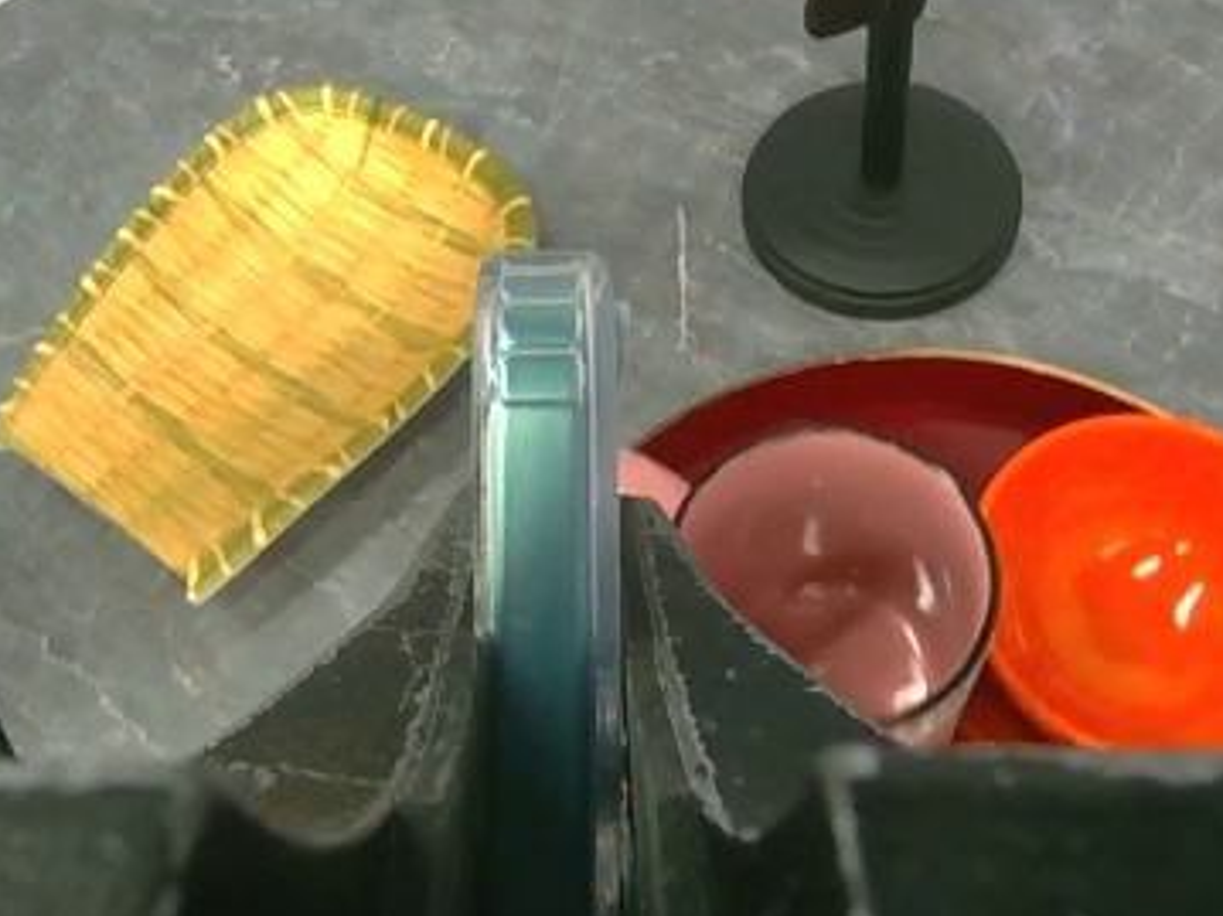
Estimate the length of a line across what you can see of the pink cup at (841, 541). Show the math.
Physical size ≈ 8.5 cm
Opposite edges: (733, 453), (983, 658)
Apparent size = √((983 − 733)² + (658 − 453)²) = 323 px
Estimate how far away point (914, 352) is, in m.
0.48
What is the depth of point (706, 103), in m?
0.59
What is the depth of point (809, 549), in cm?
42.4
